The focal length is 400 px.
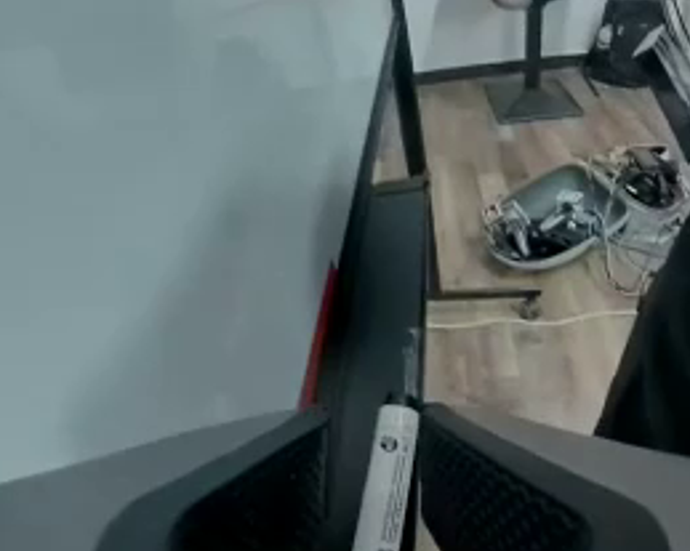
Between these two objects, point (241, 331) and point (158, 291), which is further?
point (241, 331)

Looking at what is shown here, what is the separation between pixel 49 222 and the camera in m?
0.068

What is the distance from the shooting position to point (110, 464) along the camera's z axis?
3.09 inches

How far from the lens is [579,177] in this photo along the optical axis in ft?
3.361

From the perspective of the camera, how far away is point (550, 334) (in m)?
0.903

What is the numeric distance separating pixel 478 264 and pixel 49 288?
1.087 meters

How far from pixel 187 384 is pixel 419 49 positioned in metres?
2.084

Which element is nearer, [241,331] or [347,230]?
[241,331]

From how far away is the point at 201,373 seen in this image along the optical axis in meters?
0.115

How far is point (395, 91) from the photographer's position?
0.620m

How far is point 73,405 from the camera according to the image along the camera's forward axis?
7.3 cm

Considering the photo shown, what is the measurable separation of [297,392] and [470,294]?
877mm

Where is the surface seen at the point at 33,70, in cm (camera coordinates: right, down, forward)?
(-6.0, -3.6, 6.0)

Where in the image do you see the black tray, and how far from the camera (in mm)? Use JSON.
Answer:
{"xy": [390, 299], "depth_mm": 217}

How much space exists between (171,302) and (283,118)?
106 mm

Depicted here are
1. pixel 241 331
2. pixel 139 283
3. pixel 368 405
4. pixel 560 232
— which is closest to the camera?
pixel 139 283

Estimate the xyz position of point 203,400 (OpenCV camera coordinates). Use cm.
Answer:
(-4.1, 3.7, 11.5)

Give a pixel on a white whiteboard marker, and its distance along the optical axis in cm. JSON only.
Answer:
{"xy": [376, 544], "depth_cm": 14.0}

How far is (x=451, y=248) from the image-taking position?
1.128 m
